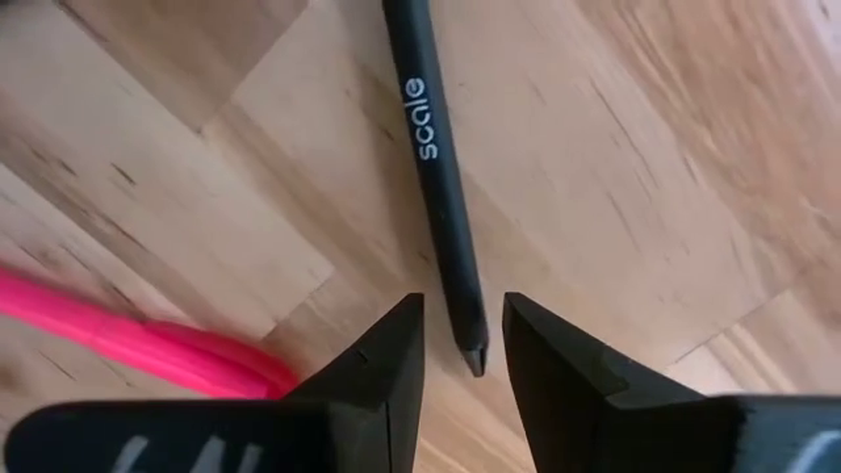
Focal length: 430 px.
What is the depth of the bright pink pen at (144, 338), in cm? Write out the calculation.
Real size ≈ 1.3 cm
Endpoints: (135, 367), (150, 321)
Size in the image = √((150 - 135)² + (367 - 321)²) = 48 px
Distance = focal length × real size / size in the image = 430 × 1.3 / 48 = 11.6 cm
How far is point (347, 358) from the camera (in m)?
0.069
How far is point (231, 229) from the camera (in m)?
0.115
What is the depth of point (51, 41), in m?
0.101
